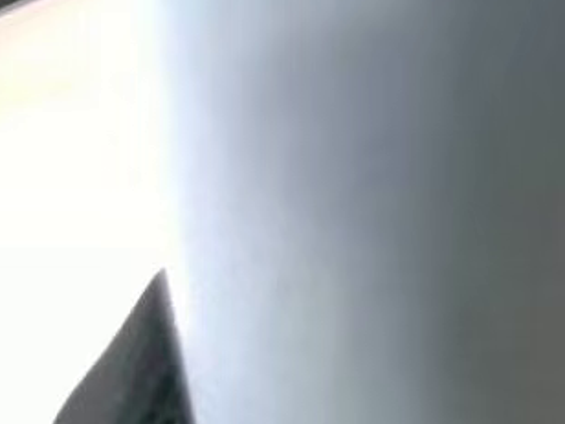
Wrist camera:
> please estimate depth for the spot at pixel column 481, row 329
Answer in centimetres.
~5.4 cm
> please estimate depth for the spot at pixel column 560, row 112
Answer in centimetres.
~4.6 cm
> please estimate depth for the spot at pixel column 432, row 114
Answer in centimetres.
~4.6 cm
